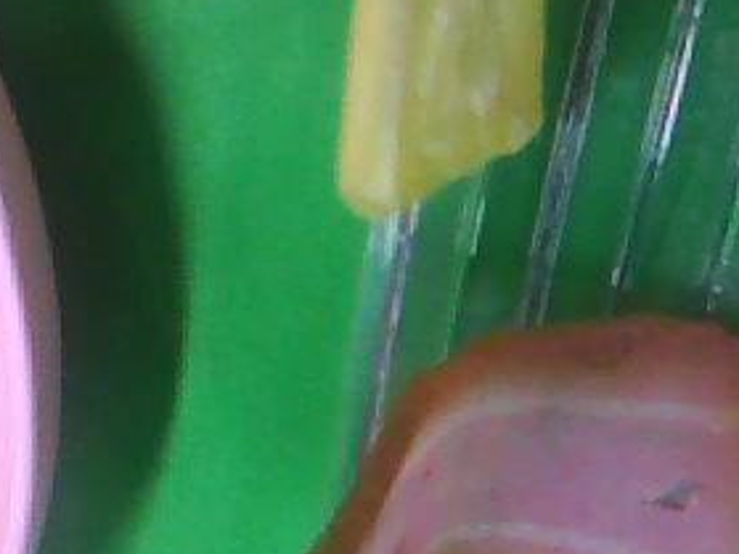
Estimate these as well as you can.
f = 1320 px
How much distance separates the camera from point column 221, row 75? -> about 17.9 cm
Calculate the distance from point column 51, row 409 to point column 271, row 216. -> about 3.9 cm
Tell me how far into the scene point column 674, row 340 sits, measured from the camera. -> about 17.3 cm
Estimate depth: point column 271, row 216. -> about 18.2 cm
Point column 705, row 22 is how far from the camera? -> about 16.7 cm
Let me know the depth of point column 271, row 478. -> about 19.2 cm
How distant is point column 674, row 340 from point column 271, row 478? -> about 6.1 cm
